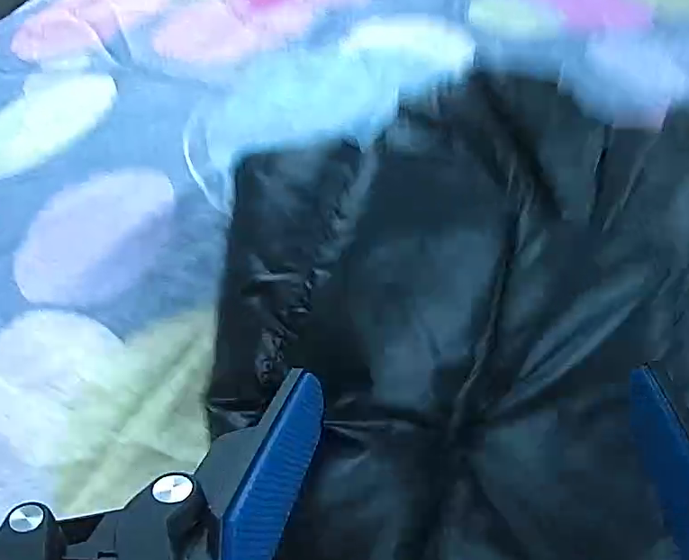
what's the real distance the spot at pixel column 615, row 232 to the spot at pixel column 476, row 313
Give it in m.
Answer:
about 0.053 m
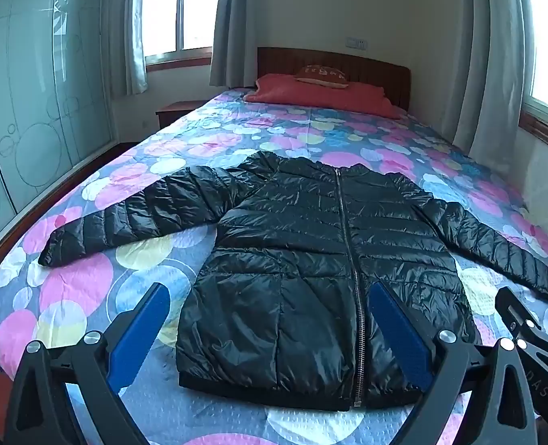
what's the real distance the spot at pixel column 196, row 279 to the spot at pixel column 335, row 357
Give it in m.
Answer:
about 0.187 m
